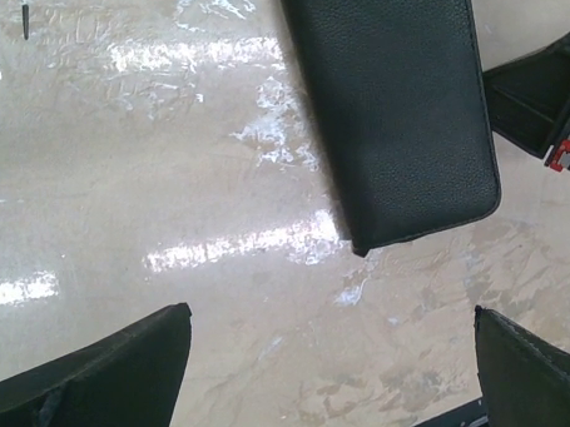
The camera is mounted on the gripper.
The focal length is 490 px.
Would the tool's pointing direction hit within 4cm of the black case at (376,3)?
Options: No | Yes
Yes
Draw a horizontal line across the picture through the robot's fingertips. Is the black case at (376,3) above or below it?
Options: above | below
above
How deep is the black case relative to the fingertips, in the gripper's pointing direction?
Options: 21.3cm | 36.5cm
21.3cm
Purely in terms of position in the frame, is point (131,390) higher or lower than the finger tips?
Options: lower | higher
lower
